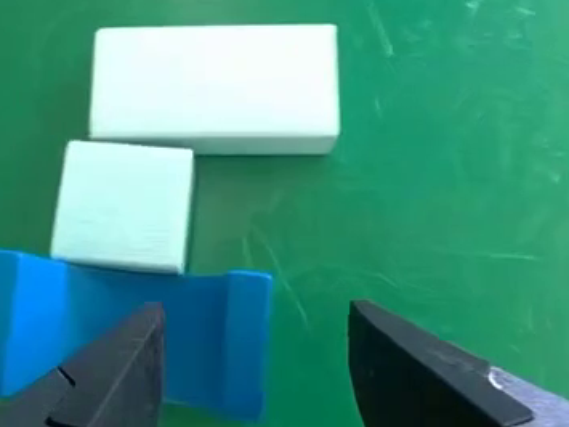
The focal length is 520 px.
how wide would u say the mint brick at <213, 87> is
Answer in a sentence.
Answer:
From the image, the width of the mint brick at <213, 87> is estimated at 3.3 centimeters.
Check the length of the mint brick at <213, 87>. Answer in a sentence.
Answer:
The true length of the mint brick at <213, 87>, not its pixel size, is 6.2 centimeters.
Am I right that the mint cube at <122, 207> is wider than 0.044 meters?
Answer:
nope
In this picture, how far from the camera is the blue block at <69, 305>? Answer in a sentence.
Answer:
The camera is separated from the blue block at <69, 305> by 12.0 centimeters.
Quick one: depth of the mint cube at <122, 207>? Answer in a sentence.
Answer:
From the viewpoint of this photo, the mint cube at <122, 207> is 12.4 centimeters away.
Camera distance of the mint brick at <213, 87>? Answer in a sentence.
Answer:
The mint brick at <213, 87> appears at a camera distance of 12.9 centimeters.
